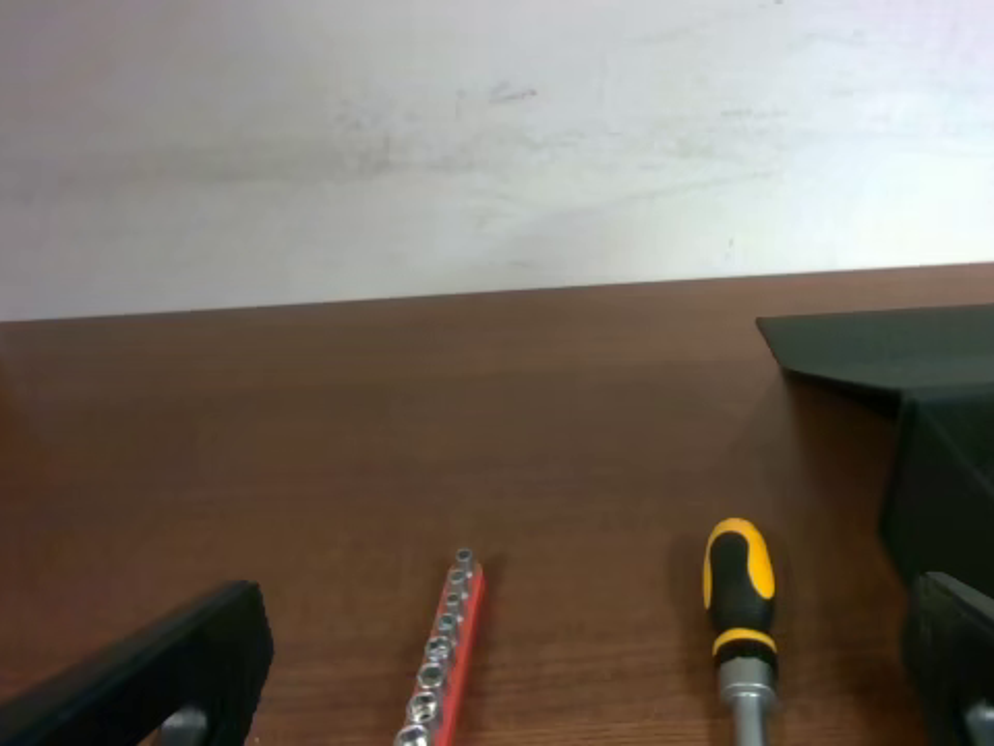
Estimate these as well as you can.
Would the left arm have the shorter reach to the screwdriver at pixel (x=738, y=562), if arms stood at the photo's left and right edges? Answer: no
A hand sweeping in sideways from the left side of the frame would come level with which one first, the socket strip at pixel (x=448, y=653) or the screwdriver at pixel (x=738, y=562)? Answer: the socket strip
